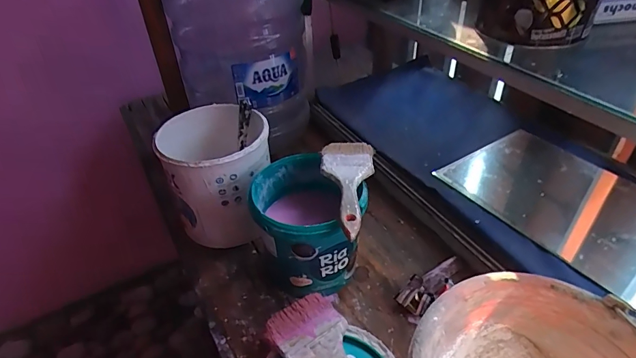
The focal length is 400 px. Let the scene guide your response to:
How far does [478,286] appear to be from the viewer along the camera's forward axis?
1.428ft

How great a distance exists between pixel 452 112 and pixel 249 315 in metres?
0.652

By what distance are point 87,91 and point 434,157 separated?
92.2cm

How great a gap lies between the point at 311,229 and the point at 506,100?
77.5 centimetres

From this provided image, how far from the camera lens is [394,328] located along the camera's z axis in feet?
1.841

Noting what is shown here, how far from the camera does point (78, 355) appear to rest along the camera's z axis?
119.9 cm

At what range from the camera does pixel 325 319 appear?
53.5 cm

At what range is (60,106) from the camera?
115.3 cm

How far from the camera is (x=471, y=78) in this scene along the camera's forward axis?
1.030 meters

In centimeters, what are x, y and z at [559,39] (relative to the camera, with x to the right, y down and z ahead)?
(30.9, -17.9, 51.5)

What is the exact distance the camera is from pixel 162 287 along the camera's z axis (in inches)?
54.98

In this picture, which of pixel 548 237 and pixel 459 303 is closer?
pixel 459 303

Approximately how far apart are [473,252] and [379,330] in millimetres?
193

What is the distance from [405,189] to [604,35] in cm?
37.1

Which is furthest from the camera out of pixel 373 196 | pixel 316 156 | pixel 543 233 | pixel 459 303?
pixel 543 233

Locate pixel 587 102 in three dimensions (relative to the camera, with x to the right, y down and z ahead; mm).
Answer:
(288, -82, 430)

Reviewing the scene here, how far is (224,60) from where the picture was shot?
2.379 feet

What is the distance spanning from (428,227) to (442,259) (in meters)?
0.060

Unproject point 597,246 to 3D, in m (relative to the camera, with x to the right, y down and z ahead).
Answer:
(0.682, 0.166, 0.980)

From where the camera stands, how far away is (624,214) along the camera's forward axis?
36.55 inches

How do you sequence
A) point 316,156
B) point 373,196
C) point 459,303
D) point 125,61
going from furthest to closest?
1. point 125,61
2. point 373,196
3. point 316,156
4. point 459,303

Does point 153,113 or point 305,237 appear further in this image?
point 153,113

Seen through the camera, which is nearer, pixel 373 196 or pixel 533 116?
pixel 373 196
